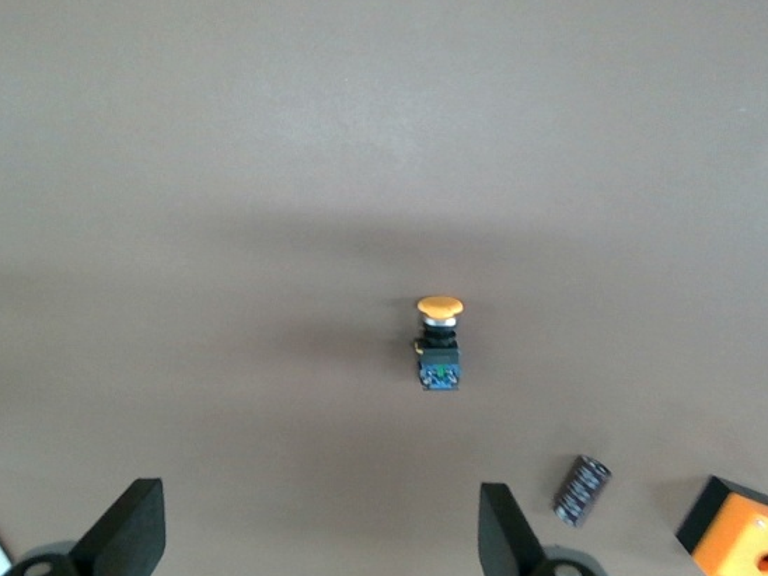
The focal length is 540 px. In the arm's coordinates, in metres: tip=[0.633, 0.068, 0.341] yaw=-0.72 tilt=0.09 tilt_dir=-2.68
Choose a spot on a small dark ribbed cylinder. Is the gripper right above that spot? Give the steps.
Small dark ribbed cylinder: at (587, 478)
Going straight down, the gripper lands at: (359, 290)
Gap right in the image ≈ 0.212 m
Gap up in the image ≈ -0.178 m
Image right, in the arm's axes = (cos(yaw), sin(yaw)) = (cos(-0.72), sin(-0.72)) = (0.752, -0.659)
Image up, in the arm's axes = (-sin(yaw), cos(yaw)) = (0.659, 0.752)
Move = gap right * image right + gap up * image up = 0.212 * (0.752, -0.659) + (-0.178) * (0.659, 0.752) = (0.042, -0.274) m
New position = tip + move = (0.633, 0.068) + (0.042, -0.274) = (0.675, -0.206) m
Distance to move = sqrt(0.042^2 + (-0.274)^2) = 0.277 m
Lined up (within 0.02 m)? 0.277 >= 0.02, so no
